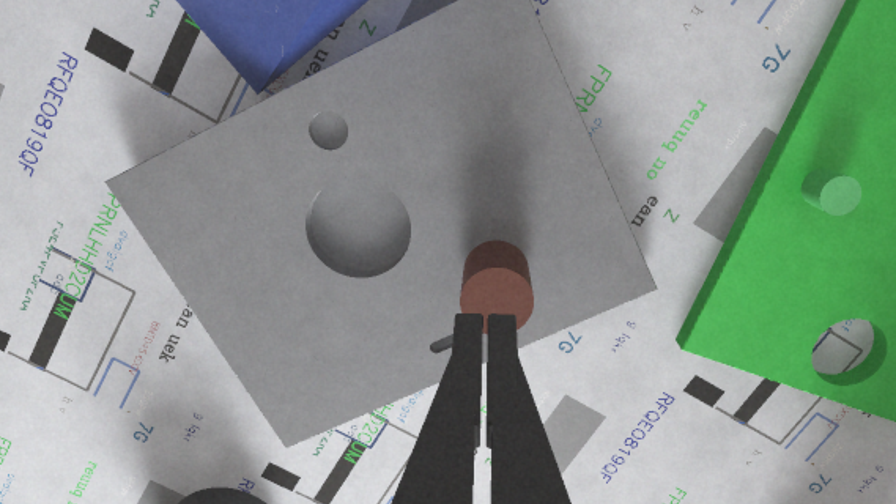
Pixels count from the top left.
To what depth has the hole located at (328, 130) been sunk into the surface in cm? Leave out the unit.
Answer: 0.4
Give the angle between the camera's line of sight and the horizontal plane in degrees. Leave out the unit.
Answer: 69
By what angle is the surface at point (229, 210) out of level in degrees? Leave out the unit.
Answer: 0
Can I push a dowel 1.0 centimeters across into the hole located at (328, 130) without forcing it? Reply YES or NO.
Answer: YES
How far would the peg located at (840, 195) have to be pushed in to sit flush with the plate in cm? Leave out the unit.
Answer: 1.6
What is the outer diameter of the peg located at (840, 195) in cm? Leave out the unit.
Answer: 1.7
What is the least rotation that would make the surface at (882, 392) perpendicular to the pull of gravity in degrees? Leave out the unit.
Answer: 0
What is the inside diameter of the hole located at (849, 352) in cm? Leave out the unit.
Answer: 3.7
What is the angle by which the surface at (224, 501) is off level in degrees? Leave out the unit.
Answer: 89
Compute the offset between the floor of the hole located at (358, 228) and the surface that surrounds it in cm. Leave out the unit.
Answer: 0.8
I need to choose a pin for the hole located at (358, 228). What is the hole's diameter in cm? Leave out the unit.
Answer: 4.6
